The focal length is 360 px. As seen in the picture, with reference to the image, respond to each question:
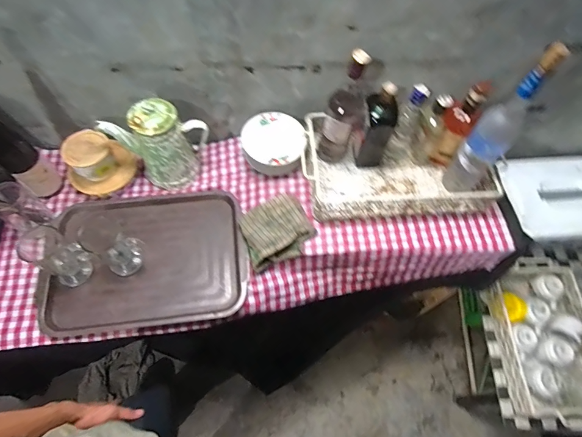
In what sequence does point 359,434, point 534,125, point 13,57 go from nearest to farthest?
point 13,57 → point 534,125 → point 359,434

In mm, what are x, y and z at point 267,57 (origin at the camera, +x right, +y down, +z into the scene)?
(-48, -327, 738)

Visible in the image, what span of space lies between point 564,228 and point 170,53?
1063 mm

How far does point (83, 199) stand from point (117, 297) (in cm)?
24.6

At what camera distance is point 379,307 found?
116.5 cm

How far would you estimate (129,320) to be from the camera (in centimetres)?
71.5

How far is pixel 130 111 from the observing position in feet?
2.34

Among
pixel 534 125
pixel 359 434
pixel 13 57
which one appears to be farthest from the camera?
pixel 359 434

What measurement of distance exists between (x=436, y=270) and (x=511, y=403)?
44.2 cm

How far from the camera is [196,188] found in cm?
85.5

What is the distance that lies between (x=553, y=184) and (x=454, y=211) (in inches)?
16.89

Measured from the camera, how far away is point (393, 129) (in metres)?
0.80

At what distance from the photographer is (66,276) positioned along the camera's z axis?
0.72 metres

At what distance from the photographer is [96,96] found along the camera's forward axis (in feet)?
2.49

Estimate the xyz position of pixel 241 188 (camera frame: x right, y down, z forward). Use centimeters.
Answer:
(-11.7, -7.2, 86.3)

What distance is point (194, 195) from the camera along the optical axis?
84.9 cm

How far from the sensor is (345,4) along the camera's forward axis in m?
0.66

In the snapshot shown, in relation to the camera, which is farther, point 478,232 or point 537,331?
point 537,331

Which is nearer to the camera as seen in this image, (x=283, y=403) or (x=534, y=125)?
(x=534, y=125)

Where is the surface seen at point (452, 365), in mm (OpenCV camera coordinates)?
(606, 551, 1357)

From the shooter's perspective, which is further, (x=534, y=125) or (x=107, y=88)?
(x=534, y=125)

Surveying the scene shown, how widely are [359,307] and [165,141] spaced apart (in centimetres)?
78.7

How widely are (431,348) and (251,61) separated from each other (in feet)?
4.03
